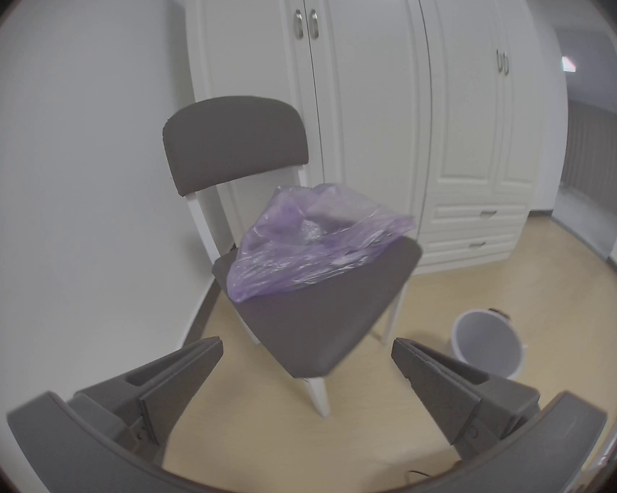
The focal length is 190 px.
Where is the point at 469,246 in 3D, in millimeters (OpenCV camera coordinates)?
(838, 0, 794)

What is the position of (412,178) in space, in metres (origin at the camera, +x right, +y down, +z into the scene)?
(0.392, -0.258, 0.629)

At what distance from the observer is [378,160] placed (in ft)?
1.969

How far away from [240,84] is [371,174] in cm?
53.4

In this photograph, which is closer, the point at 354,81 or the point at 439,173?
the point at 354,81

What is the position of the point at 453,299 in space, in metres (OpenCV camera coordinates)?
(0.678, 0.247, 0.728)

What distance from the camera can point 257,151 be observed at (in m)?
0.431

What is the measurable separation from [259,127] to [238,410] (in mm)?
848

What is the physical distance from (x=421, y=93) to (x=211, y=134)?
0.663 metres

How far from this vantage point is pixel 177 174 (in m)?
0.332

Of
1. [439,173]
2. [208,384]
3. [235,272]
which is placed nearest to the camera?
[235,272]

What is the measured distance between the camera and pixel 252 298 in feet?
1.022

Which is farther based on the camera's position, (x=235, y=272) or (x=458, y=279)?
(x=458, y=279)

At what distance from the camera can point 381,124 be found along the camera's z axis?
53.5cm

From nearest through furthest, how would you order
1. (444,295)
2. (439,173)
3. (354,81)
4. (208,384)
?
(354,81)
(208,384)
(439,173)
(444,295)

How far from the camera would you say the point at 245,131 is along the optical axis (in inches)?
15.53

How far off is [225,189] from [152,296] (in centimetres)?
46.2

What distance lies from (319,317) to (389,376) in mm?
490

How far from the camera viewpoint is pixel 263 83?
46.4 cm

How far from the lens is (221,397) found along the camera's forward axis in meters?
0.505

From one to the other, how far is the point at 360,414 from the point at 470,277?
87.9 cm

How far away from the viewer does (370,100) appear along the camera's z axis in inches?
19.45

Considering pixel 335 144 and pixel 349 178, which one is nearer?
pixel 335 144
